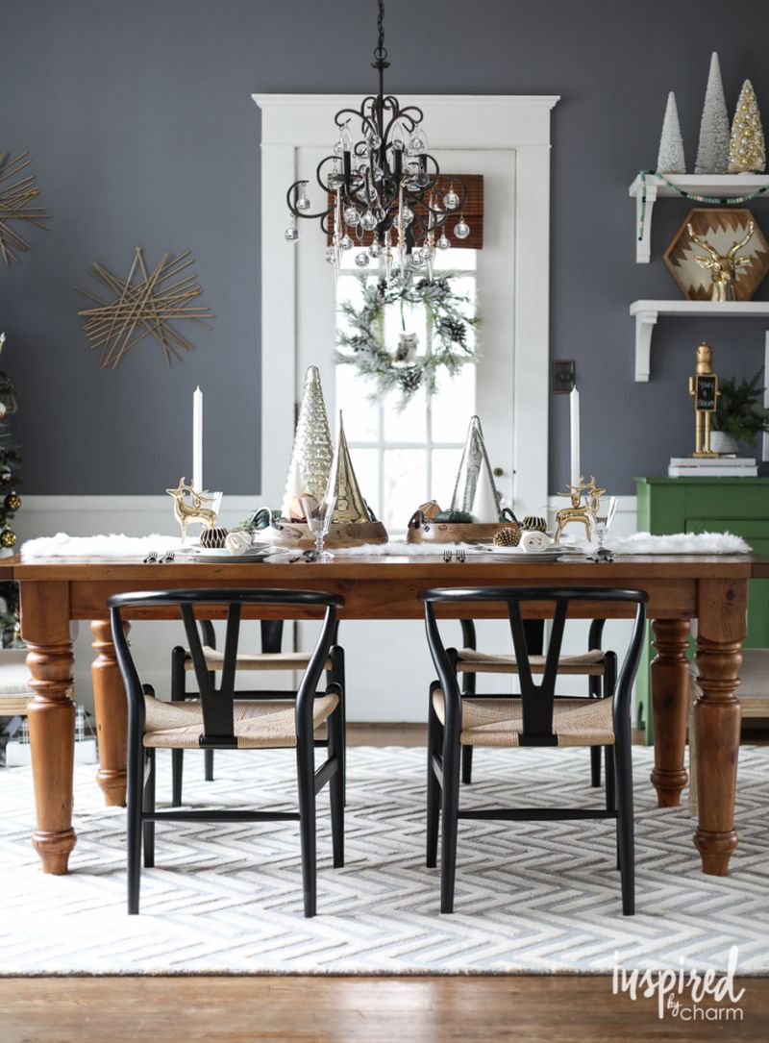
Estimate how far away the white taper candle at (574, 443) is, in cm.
298.8
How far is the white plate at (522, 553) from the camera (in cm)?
287.9
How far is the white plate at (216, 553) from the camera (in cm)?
283.6
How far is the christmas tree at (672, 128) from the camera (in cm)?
457.8
